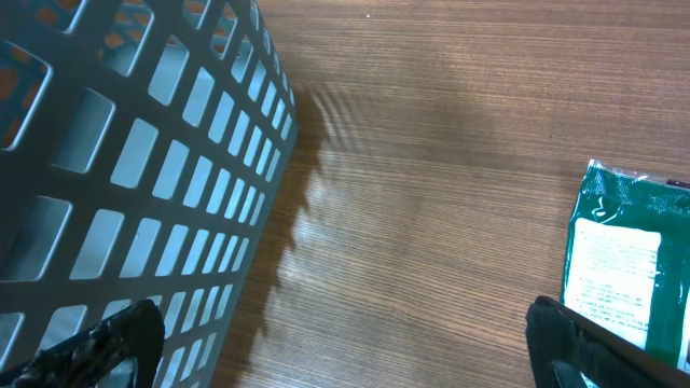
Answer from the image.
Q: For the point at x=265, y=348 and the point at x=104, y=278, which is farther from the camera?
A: The point at x=265, y=348
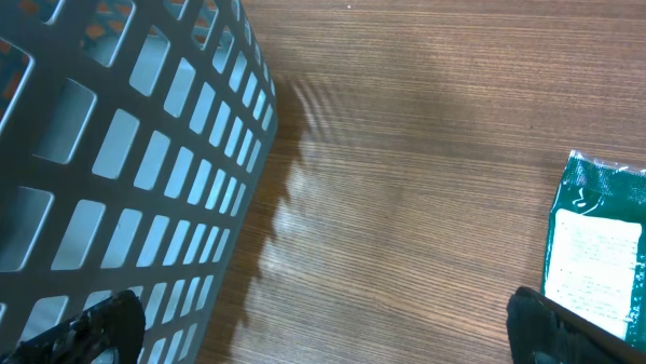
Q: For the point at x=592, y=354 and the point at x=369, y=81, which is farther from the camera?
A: The point at x=369, y=81
